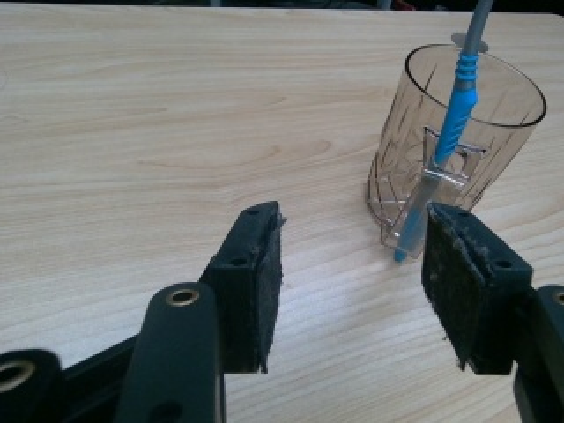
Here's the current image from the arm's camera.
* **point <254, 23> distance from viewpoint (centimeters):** 42
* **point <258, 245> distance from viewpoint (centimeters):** 8
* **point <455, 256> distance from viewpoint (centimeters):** 8
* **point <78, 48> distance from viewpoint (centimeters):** 35
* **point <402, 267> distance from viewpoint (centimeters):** 24
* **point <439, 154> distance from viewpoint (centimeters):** 17
